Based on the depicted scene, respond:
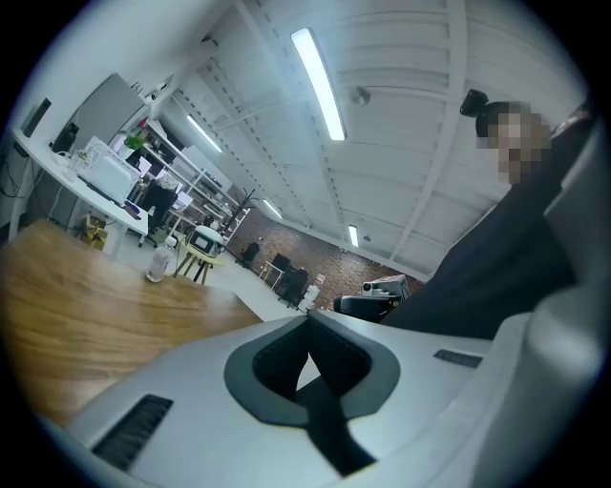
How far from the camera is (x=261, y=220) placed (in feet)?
20.981

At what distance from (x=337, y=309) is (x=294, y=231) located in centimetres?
582.7

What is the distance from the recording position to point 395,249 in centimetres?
380.5

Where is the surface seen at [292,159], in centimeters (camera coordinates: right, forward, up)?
(-31.7, 291.7, 185.9)

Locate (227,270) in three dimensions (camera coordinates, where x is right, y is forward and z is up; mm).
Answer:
(-2337, 3897, -802)

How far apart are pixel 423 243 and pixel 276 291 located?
4718 mm

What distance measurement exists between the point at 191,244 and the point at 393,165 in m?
2.795

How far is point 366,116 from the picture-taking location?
1384 millimetres

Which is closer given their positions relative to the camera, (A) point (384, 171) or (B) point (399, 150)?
(B) point (399, 150)

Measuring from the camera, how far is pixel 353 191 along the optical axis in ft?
9.418

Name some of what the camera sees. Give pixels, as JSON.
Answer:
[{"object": "bottle", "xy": [159, 263]}]

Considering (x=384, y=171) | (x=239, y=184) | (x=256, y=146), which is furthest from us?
(x=239, y=184)

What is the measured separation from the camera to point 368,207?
3085 millimetres

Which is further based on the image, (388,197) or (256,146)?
(256,146)

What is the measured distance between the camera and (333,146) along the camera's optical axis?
2.090m

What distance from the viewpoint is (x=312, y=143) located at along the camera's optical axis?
6.646 feet

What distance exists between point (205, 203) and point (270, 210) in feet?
8.770

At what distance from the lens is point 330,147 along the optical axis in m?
2.136
